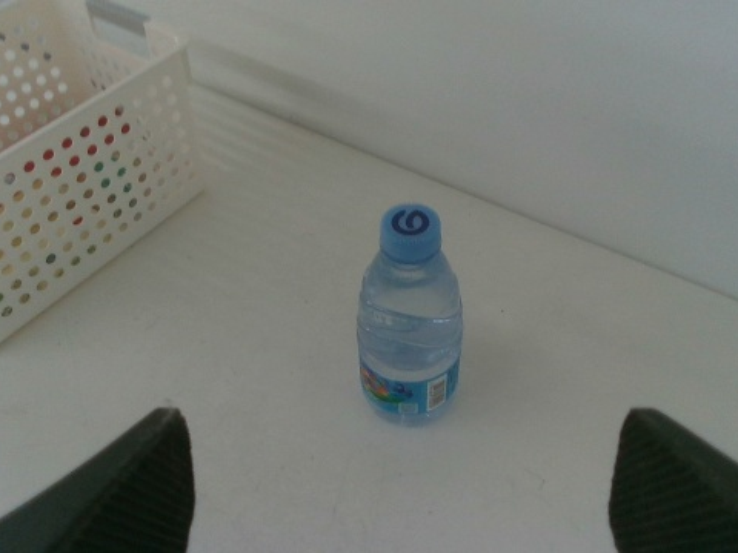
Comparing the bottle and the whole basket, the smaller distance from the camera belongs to the bottle.
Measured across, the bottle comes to 2.3 inches.
